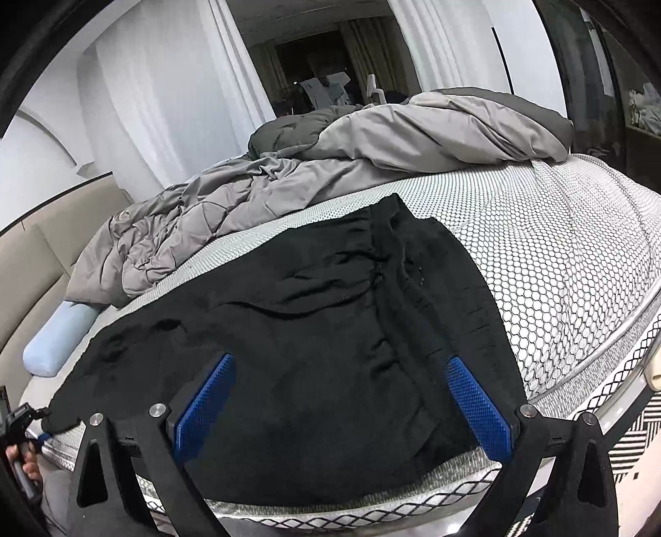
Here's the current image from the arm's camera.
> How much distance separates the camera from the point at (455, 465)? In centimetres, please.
Estimated at 12.2 centimetres.
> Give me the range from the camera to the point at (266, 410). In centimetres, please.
Maybe 16.8 centimetres.
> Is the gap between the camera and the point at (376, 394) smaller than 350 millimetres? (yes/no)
Yes.
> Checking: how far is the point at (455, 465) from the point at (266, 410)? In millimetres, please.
My estimate is 143 millimetres.
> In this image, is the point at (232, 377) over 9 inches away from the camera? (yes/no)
No.
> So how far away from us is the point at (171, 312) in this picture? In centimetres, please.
About 42.9 centimetres.
